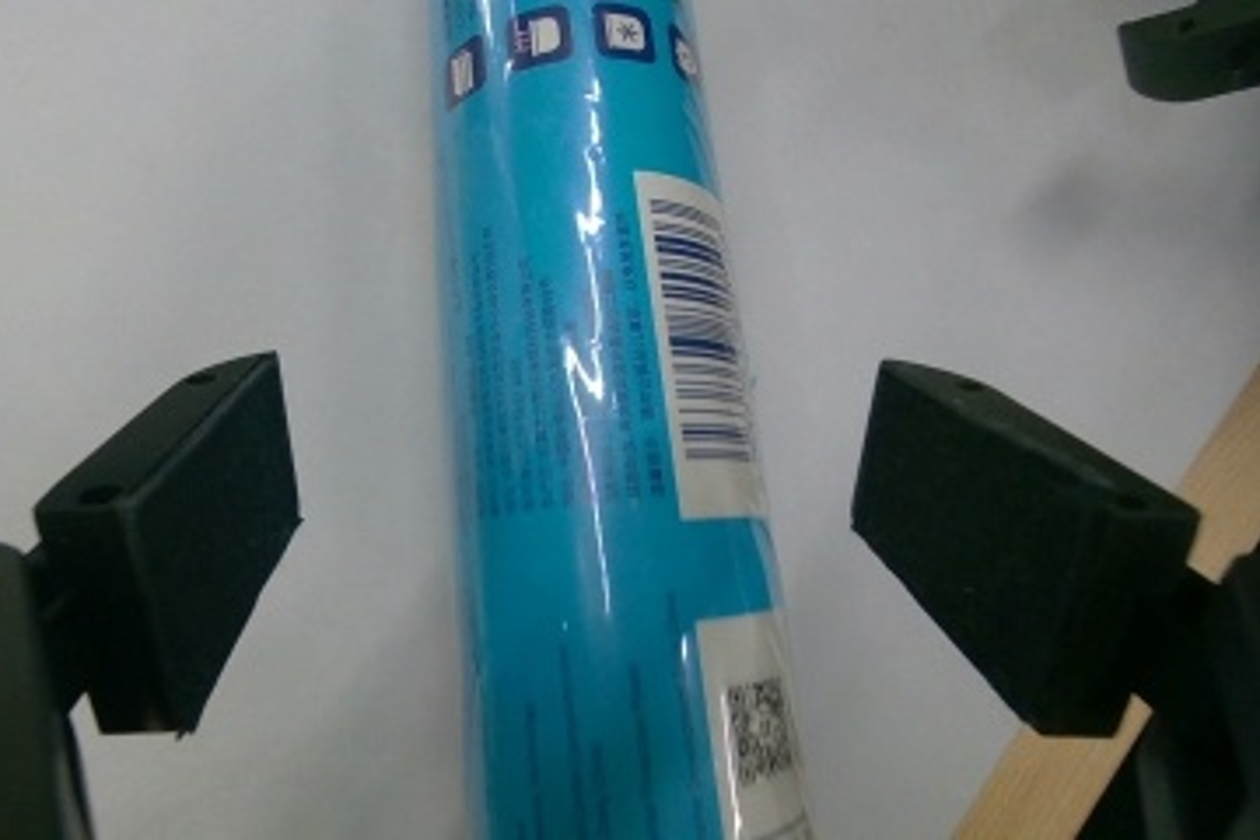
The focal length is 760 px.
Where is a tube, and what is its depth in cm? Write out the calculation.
Pixel: (607, 404)
Edge pixels: (461, 428), (751, 413)
Span in the image = sqrt((751 - 461)^2 + (428 - 413)^2) = 290 px
True span: about 5.0 cm
Depth = focal length * true span / span in the image = 760 * 5.0 / 290 = 13.1 cm
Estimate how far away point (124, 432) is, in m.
0.079
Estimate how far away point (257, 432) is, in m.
0.092
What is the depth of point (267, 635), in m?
0.172
